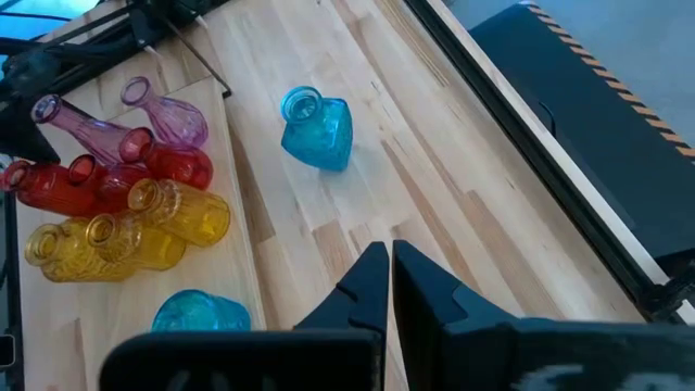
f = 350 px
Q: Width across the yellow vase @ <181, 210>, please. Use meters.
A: ~0.052 m
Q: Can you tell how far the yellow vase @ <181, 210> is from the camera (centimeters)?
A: ~36.5 cm
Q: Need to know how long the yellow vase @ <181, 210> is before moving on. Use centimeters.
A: ~11.1 cm
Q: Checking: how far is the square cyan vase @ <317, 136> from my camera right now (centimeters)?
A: ~38.7 cm
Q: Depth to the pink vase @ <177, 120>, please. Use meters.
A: ~0.438 m
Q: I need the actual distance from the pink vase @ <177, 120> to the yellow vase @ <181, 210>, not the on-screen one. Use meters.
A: ~0.138 m
